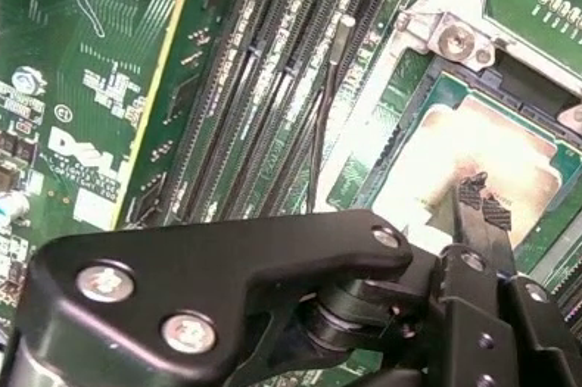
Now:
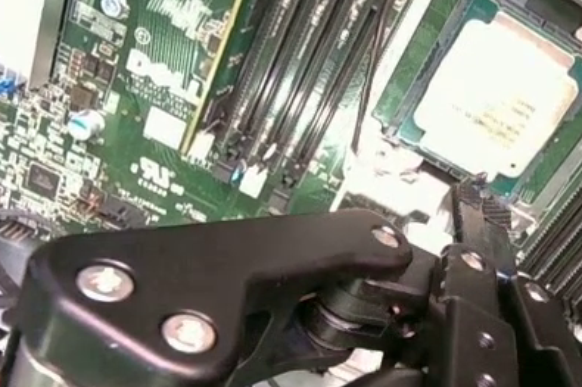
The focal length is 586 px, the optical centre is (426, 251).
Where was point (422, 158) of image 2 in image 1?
hidden
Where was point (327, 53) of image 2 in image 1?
[273, 136]
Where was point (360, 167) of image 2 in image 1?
hidden
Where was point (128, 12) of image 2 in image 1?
[46, 87]
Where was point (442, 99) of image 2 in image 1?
[404, 191]
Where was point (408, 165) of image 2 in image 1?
hidden
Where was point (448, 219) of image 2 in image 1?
hidden
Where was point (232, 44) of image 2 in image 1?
[151, 140]
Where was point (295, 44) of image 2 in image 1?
[236, 125]
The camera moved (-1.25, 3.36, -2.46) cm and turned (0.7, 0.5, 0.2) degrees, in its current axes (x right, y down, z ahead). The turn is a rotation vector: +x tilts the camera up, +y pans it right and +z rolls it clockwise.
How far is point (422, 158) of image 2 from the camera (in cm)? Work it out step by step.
In image 1: hidden, so can't triangulate
Estimated depth ~ 20.2 cm
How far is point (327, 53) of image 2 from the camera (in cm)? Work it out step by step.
In image 1: (273, 136)
Lens distortion: small
Without the rotation = (273, 136) rotated by (-0.7, -0.5, -0.2) degrees = (267, 144)
Disparity in y = 144 - 53 = 91 px
Pixels from centre = 144 - 251 = -107 px
Depth = (focal length * move down - pixels from centre * move ahead) / disparity = (586 * 3.36 - (-107) * (-2.46)) / 91 = (1968.96 - 263.22) / 91 = 1705.74 / 91 = 18.7 cm
